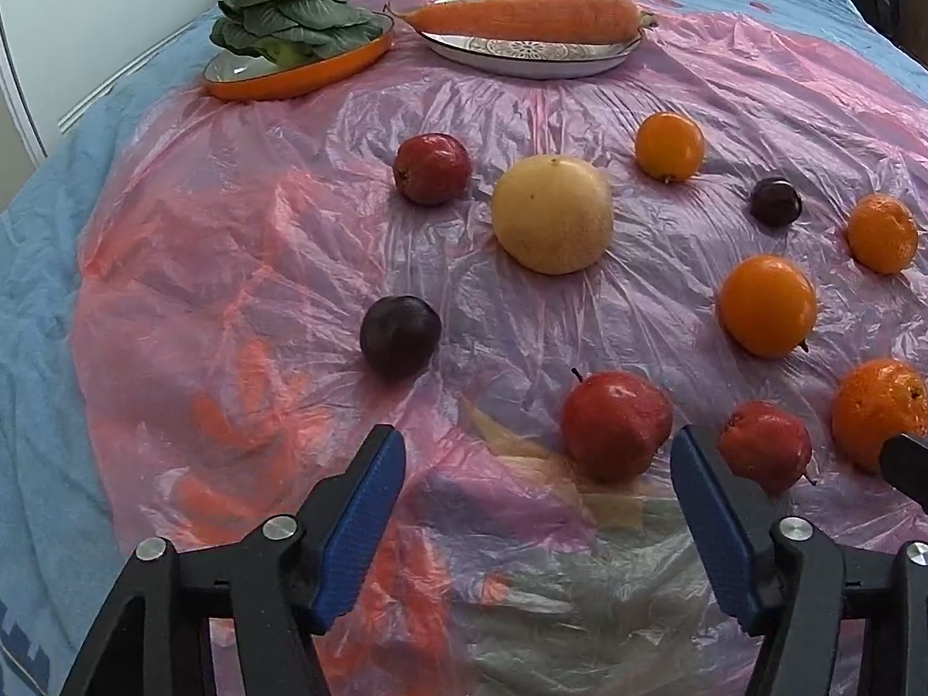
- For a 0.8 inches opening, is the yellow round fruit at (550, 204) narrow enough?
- Nope.
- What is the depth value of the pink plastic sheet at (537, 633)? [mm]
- About 107 millimeters.
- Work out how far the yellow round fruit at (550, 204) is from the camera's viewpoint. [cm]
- About 17.6 centimeters.
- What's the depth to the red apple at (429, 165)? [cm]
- About 19.9 centimeters.
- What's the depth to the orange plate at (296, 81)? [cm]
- About 28.0 centimeters.
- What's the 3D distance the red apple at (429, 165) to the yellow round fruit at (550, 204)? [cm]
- About 6.2 centimeters.
